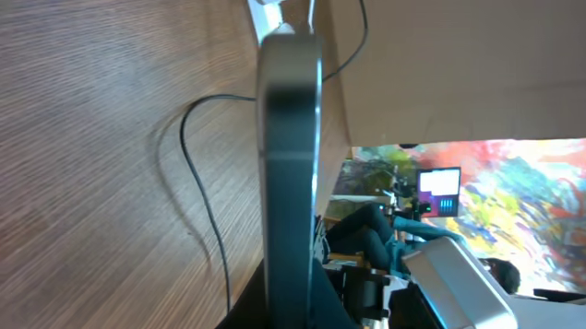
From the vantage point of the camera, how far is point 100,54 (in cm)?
22.3

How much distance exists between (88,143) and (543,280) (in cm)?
344.0

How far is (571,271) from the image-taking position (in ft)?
8.051

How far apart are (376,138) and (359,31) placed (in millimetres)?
313

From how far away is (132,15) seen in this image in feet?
0.812

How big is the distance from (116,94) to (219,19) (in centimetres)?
17.3

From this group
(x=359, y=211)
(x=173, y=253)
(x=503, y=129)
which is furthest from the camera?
(x=359, y=211)

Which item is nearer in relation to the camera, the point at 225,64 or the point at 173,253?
the point at 173,253

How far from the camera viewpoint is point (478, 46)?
0.704 m

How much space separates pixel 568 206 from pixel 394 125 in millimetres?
2333

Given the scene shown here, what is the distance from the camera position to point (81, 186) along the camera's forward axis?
0.211 m

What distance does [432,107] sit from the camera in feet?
2.668

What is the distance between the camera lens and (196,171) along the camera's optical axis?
314mm

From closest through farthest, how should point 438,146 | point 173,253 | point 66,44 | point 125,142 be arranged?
point 66,44 → point 125,142 → point 173,253 → point 438,146

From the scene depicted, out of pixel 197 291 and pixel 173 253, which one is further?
pixel 197 291

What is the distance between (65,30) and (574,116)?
986mm

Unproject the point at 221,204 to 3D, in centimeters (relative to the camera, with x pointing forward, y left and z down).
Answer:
(35.6, 8.6, 4.7)

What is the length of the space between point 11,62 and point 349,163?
2406mm

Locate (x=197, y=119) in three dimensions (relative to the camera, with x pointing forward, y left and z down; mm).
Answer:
(320, 102, -48)

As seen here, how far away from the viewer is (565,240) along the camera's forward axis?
7.782 feet

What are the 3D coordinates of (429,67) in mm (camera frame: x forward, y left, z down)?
(761, -350, -248)

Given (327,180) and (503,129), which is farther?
(503,129)

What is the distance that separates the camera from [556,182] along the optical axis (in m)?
2.223
